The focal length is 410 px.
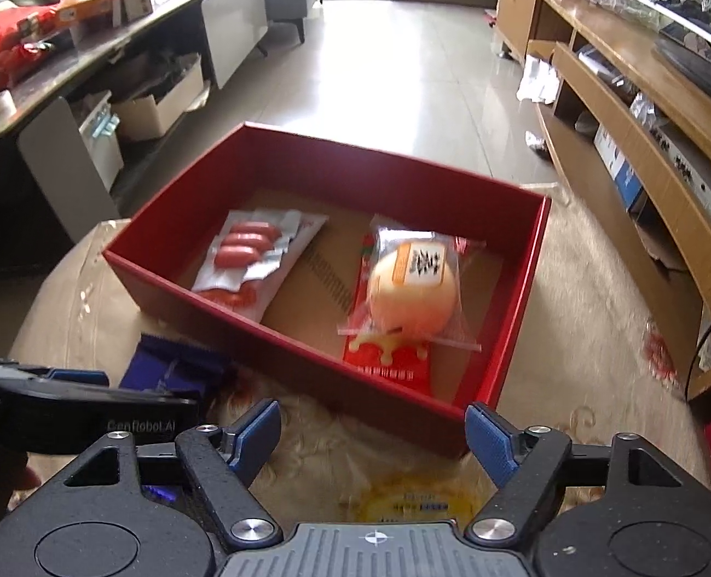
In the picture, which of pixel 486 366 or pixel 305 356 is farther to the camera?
pixel 486 366

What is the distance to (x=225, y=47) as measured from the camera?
957 mm

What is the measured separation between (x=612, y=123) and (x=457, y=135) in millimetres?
490

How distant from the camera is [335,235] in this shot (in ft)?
1.119

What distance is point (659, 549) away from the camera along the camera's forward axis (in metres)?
0.038

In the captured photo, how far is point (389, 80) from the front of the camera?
117.9 cm

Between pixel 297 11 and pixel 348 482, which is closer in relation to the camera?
pixel 348 482

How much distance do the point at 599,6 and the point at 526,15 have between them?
0.293 metres

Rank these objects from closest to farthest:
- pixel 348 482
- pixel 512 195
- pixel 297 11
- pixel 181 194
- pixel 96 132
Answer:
pixel 348 482 → pixel 512 195 → pixel 181 194 → pixel 96 132 → pixel 297 11

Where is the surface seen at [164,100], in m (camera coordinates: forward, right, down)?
(0.731, -0.405, -0.400)

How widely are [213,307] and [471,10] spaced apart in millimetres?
2471

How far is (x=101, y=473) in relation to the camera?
0.231 ft

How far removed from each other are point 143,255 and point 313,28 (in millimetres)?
1772

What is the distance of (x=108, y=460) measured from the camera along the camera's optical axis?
0.073 m

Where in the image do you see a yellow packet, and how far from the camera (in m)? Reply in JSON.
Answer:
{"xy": [410, 498], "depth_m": 0.188}

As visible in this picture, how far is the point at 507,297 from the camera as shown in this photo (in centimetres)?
27.5

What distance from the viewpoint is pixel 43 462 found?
0.745 feet

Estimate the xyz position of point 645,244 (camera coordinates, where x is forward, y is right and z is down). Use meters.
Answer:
(0.531, 0.458, -0.077)
